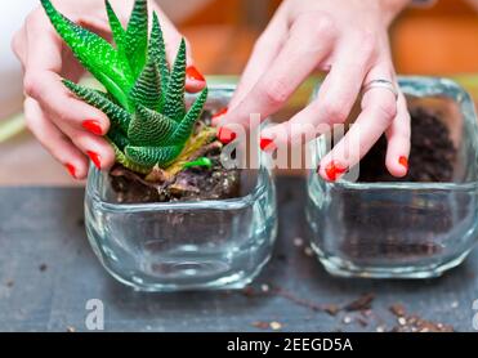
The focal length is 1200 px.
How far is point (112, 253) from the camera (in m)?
0.655
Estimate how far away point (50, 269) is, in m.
0.703
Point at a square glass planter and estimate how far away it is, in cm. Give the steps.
Location: (186, 232)
Endpoints: (90, 242), (276, 219)
Size in the image = √((276 − 90)² + (242 − 219)²) = 187 px
True size ≈ 10.1 cm
Depth = focal length × true size / size in the image = 1200 × 10.1 / 187 = 64.8 cm
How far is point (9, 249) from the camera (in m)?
0.716
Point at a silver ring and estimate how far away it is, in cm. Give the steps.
Location: (380, 85)
Endpoints: (362, 85), (397, 89)
Size in the image = √((397 − 362)² + (89 − 85)²) = 35 px
True size ≈ 1.9 cm
Depth = focal length × true size / size in the image = 1200 × 1.9 / 35 = 65.1 cm
